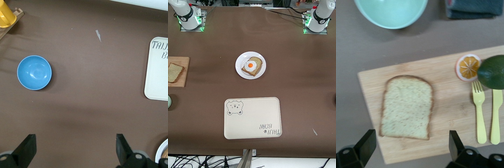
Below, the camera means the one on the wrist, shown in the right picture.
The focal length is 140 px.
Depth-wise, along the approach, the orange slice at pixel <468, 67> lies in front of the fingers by 13.3 cm.
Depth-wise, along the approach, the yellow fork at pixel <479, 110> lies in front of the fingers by 14.6 cm.
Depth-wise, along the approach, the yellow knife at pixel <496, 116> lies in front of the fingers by 14.9 cm.
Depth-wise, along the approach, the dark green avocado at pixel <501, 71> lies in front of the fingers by 8.0 cm.
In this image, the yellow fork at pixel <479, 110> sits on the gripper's right.
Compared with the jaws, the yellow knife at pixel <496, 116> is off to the right.
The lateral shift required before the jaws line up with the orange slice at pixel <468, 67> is 11.0 cm right.
